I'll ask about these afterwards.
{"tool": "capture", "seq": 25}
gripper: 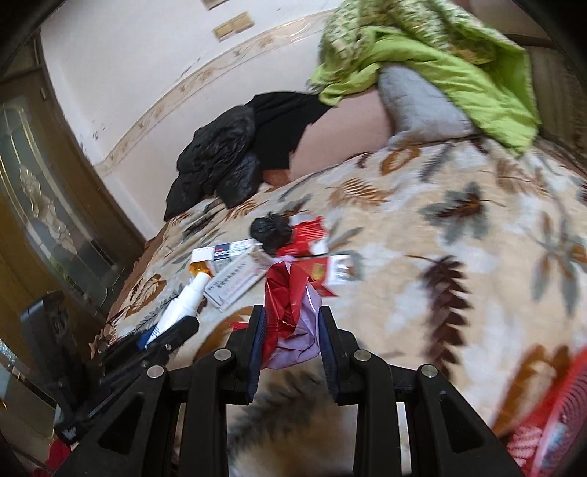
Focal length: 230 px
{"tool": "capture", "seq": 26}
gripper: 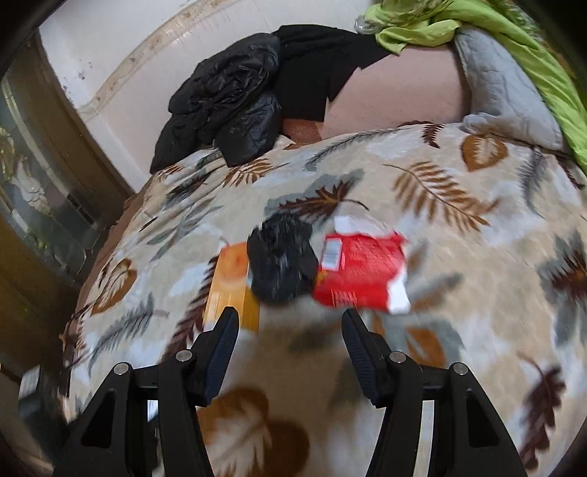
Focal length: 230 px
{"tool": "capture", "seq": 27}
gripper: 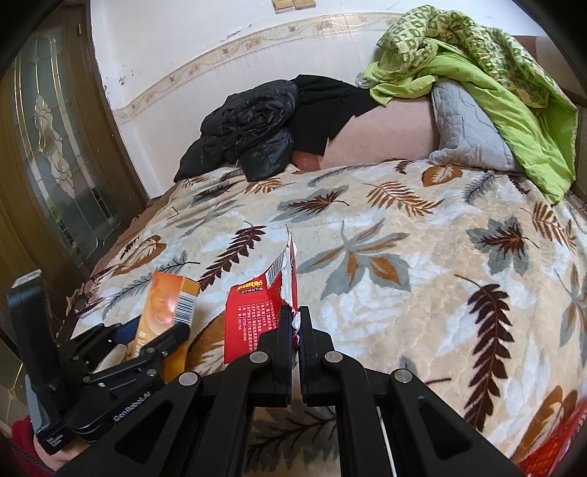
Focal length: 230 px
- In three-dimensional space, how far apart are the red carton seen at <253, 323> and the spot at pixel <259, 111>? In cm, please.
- The segment joining the red carton seen at <253, 323> and the spot at pixel <259, 111> has a length of 66.4 centimetres.
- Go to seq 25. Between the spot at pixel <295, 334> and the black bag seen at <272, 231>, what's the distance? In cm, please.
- The segment joining the spot at pixel <295, 334> and the black bag seen at <272, 231> has a length of 25.5 centimetres.
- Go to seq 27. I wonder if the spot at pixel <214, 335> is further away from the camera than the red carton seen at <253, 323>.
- yep
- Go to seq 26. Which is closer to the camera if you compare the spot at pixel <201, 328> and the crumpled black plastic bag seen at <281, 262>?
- Checking the spot at pixel <201, 328> against the crumpled black plastic bag seen at <281, 262>, the one with less depth is the crumpled black plastic bag seen at <281, 262>.
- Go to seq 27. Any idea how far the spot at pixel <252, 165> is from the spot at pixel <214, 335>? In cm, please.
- The spot at pixel <252, 165> and the spot at pixel <214, 335> sit about 52.2 centimetres from each other.
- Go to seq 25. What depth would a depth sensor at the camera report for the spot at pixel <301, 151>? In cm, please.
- The spot at pixel <301, 151> is at a depth of 66.3 centimetres.
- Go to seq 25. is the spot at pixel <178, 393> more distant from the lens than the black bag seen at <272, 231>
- nope
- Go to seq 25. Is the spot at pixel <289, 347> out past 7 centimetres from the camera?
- yep
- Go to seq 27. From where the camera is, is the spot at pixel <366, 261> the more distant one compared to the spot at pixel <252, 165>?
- nope
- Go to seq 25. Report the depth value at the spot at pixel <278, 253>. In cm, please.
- The spot at pixel <278, 253> appears at a camera distance of 37.9 centimetres.
